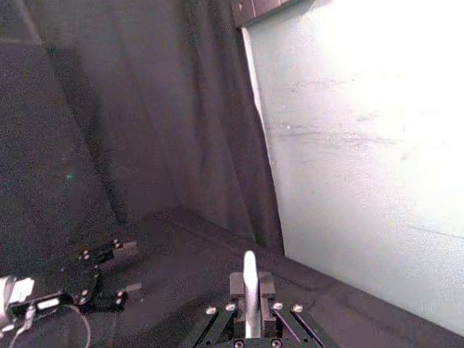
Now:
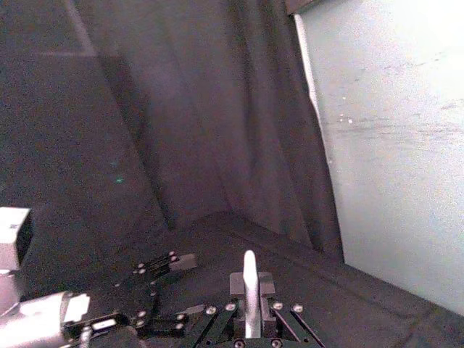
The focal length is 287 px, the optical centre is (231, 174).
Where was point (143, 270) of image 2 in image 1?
[87, 256]
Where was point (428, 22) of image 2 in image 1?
[347, 47]
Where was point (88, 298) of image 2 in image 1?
[33, 281]
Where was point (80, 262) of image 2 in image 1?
[24, 255]
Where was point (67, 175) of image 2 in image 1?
[11, 168]
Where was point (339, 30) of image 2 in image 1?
[280, 45]
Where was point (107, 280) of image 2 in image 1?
[53, 273]
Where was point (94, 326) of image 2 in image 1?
[39, 305]
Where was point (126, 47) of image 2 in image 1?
[78, 44]
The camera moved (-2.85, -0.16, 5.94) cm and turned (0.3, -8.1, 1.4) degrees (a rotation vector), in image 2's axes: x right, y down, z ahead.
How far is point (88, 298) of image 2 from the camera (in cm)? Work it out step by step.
In image 1: (33, 281)
Lens distortion: small
Corrected for the turn = (33, 281) rotated by (-0.3, 8.1, -1.4) degrees = (90, 278)
Shift in y = 278 − 298 = -20 px
Pixels from centre = 278 − 174 = 104 px
Depth = (focal length × move down − pixels from centre × move ahead) / shift = (287 × (-0.16) − 104 × 5.94) / (-20) = (-45.92 − 617.76) / (-20) = -663.68 / (-20) = 33.2 cm
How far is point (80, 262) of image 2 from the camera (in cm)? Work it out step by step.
In image 1: (24, 255)
Lens distortion: small
Corrected for the turn = (24, 255) rotated by (-0.3, 8.1, -1.4) degrees = (82, 254)
Shift in y = 254 − 262 = -8 px, too small to triangulate
Depth by eye ≈ 71.1 cm
